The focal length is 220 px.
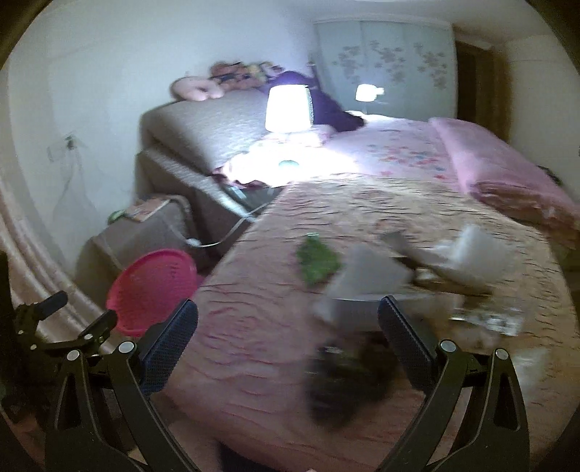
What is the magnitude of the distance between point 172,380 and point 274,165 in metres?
0.942

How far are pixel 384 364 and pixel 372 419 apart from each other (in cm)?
5.4

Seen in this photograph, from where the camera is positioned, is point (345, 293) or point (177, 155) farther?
point (177, 155)

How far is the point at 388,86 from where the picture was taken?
2.600 m

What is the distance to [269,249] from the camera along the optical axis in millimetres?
299

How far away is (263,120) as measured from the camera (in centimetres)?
130.2

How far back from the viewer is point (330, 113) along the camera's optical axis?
1.392 m

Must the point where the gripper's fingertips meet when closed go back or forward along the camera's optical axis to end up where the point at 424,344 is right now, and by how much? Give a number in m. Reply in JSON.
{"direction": "back", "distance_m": 0.064}

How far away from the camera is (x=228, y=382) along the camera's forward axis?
16.6cm

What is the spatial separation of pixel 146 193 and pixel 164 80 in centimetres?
71.0

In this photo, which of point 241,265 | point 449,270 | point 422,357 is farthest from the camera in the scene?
point 241,265

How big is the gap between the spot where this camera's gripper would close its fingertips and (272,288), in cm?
12.3

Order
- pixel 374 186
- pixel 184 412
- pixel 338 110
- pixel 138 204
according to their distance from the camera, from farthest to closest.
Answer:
pixel 338 110
pixel 138 204
pixel 374 186
pixel 184 412

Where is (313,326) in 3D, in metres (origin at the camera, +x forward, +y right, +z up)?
(0.207, 0.025, -0.086)

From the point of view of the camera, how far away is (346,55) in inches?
100.07

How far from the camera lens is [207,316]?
0.734 ft

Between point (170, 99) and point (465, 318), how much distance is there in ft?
5.126

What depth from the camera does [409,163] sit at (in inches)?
34.06

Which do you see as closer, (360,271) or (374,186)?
(360,271)

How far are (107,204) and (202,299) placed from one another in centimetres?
106.9

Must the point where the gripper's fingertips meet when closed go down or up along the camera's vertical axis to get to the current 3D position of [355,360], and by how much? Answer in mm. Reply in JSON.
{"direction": "down", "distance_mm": 73}

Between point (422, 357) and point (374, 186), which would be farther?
point (374, 186)

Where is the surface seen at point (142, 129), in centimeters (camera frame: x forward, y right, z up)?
(93.8, -81.4, 61.1)

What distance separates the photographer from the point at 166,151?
3.222ft

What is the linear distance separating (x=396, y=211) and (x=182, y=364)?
370 millimetres

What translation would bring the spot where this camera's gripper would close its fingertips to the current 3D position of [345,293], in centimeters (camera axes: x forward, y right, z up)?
(6.2, 5.0, -1.3)

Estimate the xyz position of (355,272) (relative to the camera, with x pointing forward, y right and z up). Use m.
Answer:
(0.189, 0.059, -0.029)
